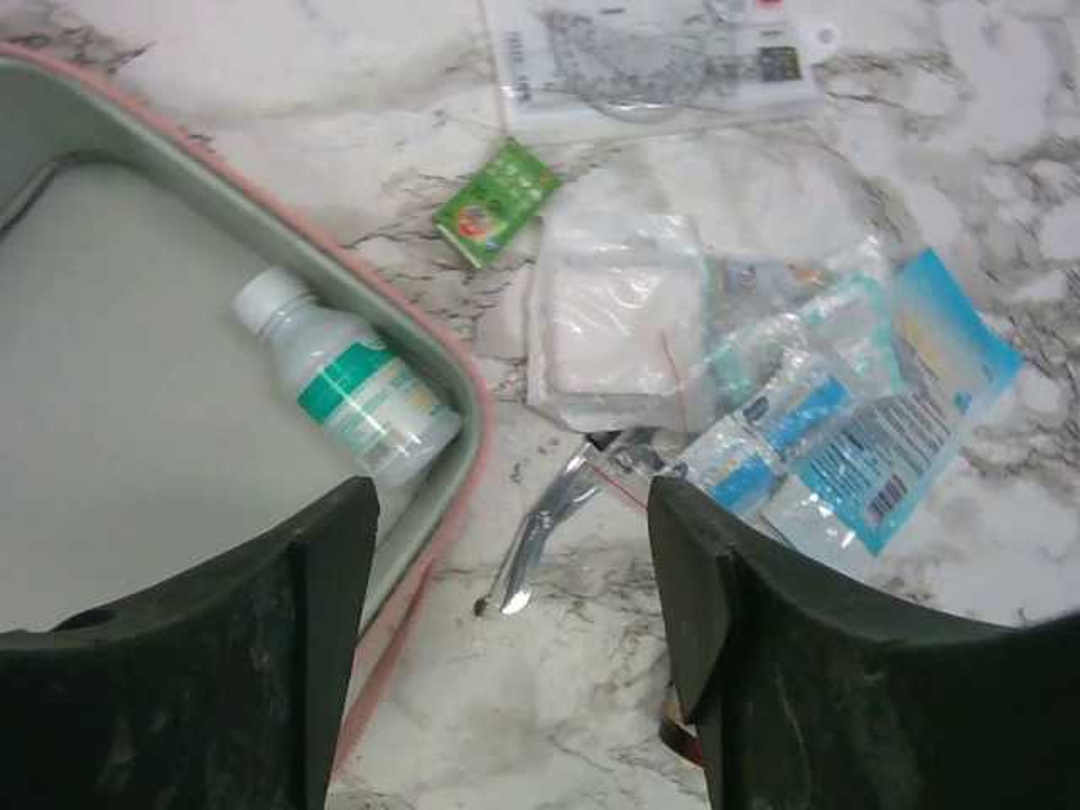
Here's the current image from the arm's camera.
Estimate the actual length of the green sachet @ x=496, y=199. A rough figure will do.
2 in

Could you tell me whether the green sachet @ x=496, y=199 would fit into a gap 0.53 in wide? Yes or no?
no

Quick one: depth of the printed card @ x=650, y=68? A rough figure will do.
14 in

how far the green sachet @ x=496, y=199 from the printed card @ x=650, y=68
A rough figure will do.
5 in

